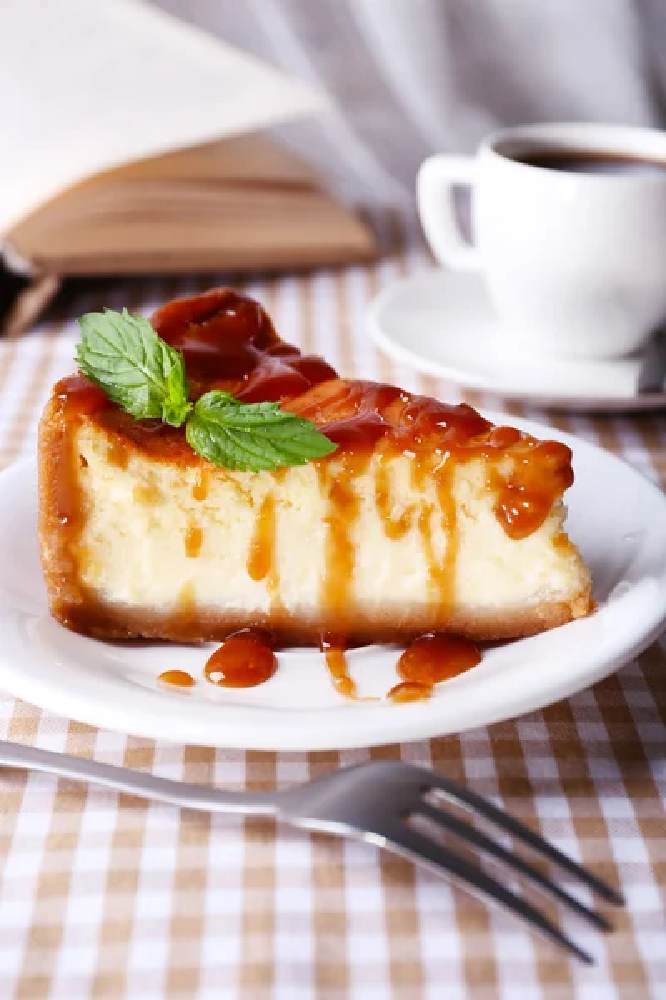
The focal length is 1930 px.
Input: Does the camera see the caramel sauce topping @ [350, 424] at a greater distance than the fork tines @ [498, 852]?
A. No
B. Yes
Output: B
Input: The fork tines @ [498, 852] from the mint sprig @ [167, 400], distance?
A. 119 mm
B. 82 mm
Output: A
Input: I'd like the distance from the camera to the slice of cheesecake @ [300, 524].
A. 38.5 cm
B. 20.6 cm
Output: A
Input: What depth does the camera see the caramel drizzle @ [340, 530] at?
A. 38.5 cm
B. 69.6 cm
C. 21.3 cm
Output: A
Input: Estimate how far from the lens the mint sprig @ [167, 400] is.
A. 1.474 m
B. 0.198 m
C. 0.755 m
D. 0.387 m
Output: D
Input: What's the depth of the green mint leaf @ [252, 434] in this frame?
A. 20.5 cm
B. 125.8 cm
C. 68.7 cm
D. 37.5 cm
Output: D
